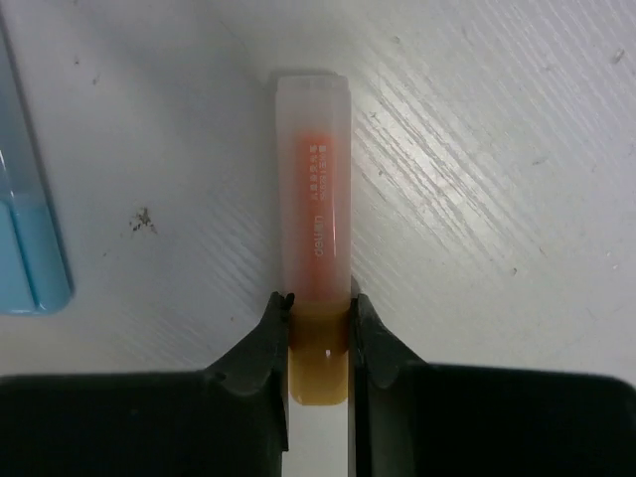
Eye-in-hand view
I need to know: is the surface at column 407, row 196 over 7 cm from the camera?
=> yes
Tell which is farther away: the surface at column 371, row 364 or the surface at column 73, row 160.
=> surface at column 73, row 160
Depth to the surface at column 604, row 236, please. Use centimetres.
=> 14.1
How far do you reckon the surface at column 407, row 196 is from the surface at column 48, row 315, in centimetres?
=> 14.1
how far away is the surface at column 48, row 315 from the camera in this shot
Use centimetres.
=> 14.7
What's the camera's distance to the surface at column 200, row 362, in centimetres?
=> 15.6
